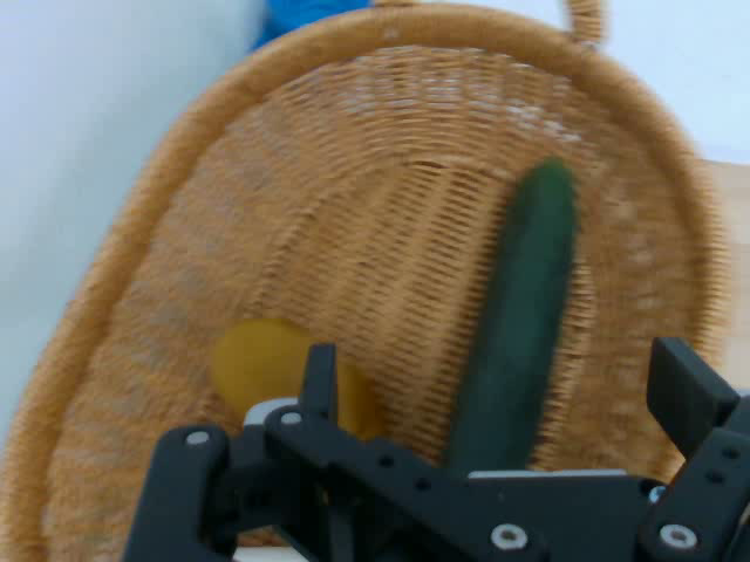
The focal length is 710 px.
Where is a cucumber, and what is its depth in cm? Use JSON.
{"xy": [520, 317], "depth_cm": 29.8}
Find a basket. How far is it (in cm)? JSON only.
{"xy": [352, 210], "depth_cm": 38.3}
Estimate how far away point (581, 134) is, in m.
0.34
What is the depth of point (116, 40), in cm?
44.9
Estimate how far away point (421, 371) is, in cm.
34.5
